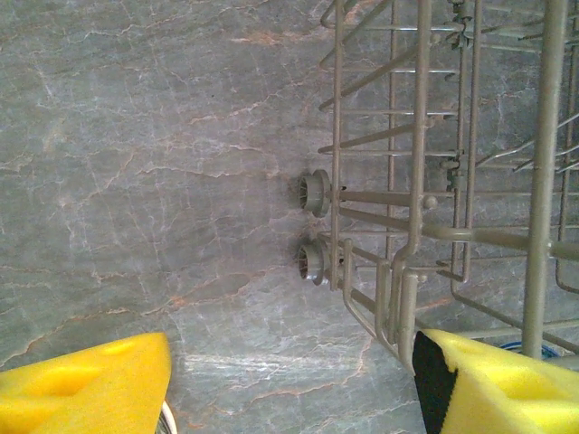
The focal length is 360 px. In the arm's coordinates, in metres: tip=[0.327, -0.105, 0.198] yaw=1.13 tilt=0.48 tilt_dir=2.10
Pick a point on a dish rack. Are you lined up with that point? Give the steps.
Dish rack: at (411, 214)
Where the gripper would land: (222, 249)
Gap right in the picture ≈ 0.055 m
Gap up in the picture ≈ 0.033 m
Picture right, in the arm's axes = (cos(yaw), sin(yaw)) = (cos(1.13), sin(1.13)) = (0.427, 0.904)
Picture up, in the arm's axes = (-sin(yaw), cos(yaw)) = (-0.904, 0.427)
Move = gap right · picture right + gap up · picture up = 0.055 · (0.427, 0.904) + 0.033 · (-0.904, 0.427) = (-0.006, 0.064) m
Goal = tip + move = (0.327, -0.105) + (-0.006, 0.064) = (0.321, -0.041) m
Length of the move = √((-0.006)² + 0.064²) = 0.064 m
Lined up (within 0.02 m)? 0.064 ≥ 0.02, so no
